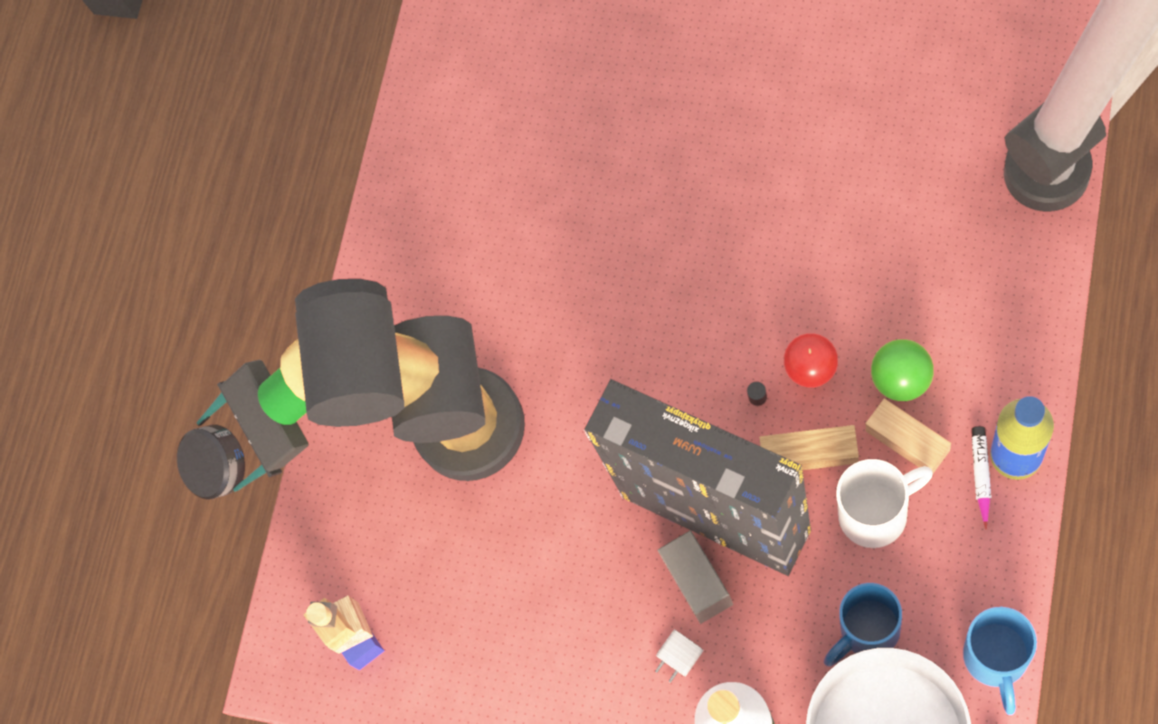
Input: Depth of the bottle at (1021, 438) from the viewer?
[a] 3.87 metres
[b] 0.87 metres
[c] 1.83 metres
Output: [c]
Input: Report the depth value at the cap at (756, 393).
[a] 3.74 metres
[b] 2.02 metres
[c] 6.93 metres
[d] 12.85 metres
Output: [b]
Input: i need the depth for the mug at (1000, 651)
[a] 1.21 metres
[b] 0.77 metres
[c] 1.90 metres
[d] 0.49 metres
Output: [c]
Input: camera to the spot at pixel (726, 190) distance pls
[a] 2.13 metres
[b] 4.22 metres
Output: [a]
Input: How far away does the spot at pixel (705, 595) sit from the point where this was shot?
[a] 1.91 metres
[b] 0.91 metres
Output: [a]
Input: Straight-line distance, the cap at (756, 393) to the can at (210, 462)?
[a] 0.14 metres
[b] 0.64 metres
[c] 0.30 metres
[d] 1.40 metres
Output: [b]
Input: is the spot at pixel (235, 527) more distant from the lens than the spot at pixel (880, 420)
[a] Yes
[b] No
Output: [a]
